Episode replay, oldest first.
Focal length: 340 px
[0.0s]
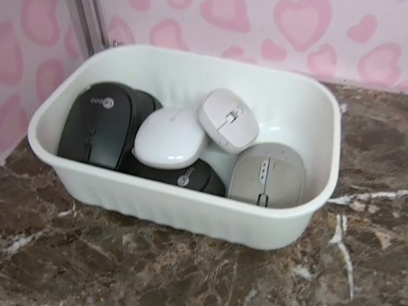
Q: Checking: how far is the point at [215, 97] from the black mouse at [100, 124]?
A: Approx. 10.2 centimetres.
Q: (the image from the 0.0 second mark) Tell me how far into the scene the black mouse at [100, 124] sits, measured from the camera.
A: Approx. 30.5 centimetres.
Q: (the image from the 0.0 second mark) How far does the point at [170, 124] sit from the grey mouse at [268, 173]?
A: Approx. 9.3 centimetres.
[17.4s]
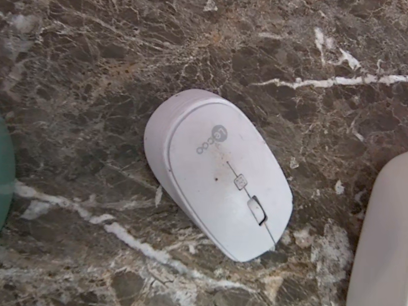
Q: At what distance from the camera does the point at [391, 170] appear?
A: Approx. 21.0 centimetres.
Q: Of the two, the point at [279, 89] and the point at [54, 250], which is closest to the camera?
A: The point at [54, 250].
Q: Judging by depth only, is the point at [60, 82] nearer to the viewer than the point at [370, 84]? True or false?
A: True.
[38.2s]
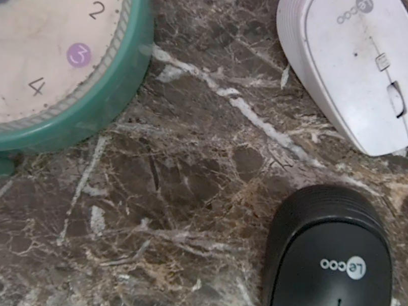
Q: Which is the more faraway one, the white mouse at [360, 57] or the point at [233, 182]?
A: The point at [233, 182].
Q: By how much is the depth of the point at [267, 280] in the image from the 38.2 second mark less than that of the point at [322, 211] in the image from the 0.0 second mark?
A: 14.1 centimetres.
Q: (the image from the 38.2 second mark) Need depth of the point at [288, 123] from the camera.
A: Approx. 17.8 centimetres.
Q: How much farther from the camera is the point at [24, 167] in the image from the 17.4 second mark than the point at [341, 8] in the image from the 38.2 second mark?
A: 3.6 centimetres.
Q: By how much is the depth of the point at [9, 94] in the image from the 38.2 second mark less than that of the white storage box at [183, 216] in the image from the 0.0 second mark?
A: 11.1 centimetres.
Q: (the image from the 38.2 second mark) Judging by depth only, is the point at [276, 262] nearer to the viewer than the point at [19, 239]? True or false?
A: True.
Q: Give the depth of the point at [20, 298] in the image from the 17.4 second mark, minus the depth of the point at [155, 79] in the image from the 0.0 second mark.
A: -20.6 centimetres.
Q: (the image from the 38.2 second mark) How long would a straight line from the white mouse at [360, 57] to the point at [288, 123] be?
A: Approx. 4.7 centimetres.
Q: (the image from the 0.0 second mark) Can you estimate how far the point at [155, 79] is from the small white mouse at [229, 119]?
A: Approx. 12.8 centimetres.
